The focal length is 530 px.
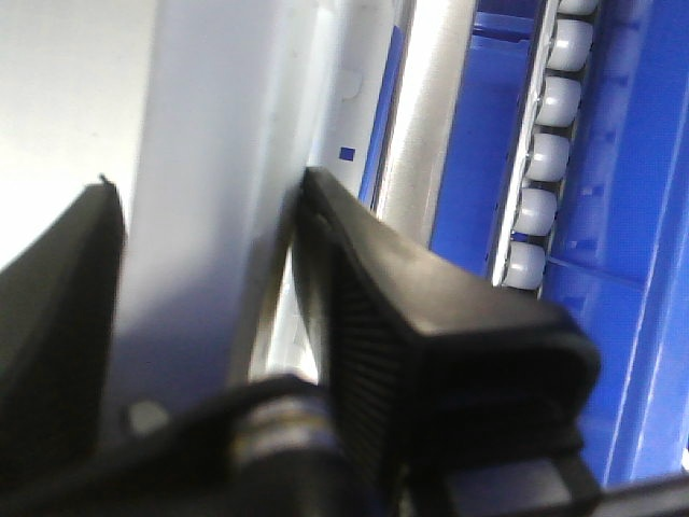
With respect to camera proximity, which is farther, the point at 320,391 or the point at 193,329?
the point at 193,329

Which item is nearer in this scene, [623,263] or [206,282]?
[206,282]

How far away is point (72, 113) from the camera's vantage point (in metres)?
0.274

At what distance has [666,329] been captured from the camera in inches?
7.67

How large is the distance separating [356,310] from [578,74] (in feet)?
0.929

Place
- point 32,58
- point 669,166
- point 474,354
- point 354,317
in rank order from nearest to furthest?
point 474,354
point 354,317
point 669,166
point 32,58

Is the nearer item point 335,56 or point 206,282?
point 206,282

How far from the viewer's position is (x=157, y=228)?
84 mm

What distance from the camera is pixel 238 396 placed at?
6.0 cm

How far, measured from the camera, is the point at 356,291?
7.8cm

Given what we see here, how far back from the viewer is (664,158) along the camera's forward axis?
21.0 centimetres

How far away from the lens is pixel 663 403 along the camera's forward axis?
190 millimetres

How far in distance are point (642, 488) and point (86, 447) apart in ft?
0.270

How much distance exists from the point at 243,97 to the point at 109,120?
0.722 ft

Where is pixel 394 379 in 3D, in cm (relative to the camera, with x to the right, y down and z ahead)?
(0.6, 1.6, 6.1)

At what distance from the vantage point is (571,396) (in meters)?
0.061

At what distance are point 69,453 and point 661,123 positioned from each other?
0.235 metres

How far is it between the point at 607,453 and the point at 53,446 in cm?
19.3

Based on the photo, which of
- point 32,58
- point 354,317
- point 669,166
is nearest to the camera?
point 354,317

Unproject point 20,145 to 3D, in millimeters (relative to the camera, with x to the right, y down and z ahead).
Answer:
(-164, -48, 273)

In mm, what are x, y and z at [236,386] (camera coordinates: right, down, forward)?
(-17, 24, 87)

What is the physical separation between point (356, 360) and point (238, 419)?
0.079 ft

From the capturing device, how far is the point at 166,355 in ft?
0.269
